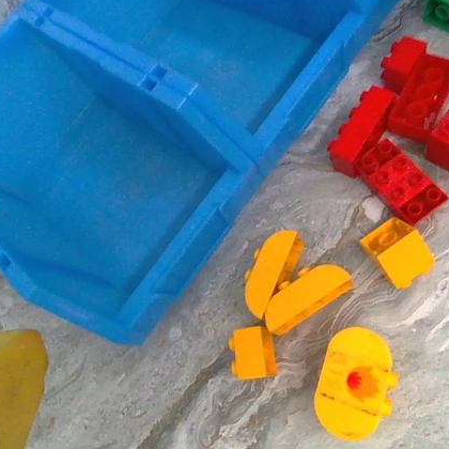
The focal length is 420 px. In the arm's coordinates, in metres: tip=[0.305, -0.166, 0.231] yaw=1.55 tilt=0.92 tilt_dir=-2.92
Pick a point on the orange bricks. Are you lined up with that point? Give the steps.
Orange bricks: at (295, 295)
Spot straight below the gripper: (345, 374)
Offset right in the image ≈ -0.027 m
Offset up in the image ≈ 0.048 m
Image right, in the arm's axes = (cos(yaw), sin(yaw)) = (cos(1.55), sin(1.55)) = (0.021, 1.000)
Image up, in the arm's axes = (-sin(yaw), cos(yaw)) = (-1.000, 0.021)
Move = offset right * image right + offset up * image up = -0.027 * (0.021, 1.000) + 0.048 * (-1.000, 0.021) = (-0.049, -0.026) m
New position = tip + move = (0.305, -0.166) + (-0.049, -0.026) = (0.256, -0.192) m
Distance to move = sqrt((-0.049)^2 + (-0.026)^2) = 0.055 m
Lined up (within 0.02 m)? 0.055 >= 0.02, so no
